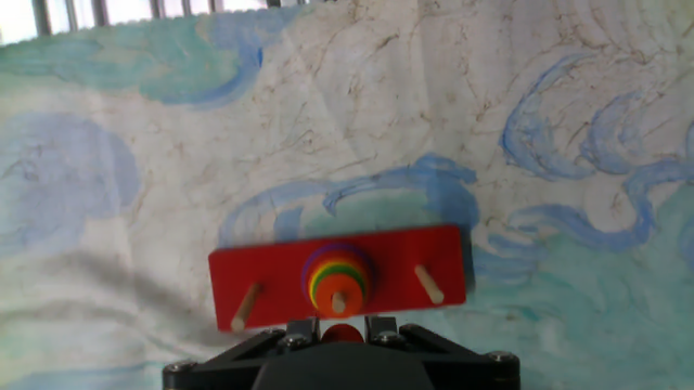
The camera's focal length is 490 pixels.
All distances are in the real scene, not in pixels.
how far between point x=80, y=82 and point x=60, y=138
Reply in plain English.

Roughly 0.041 m in a straight line.

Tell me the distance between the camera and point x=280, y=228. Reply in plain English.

0.355 m.

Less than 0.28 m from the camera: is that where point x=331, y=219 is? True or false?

false

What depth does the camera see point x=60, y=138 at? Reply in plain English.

0.343 m from the camera.

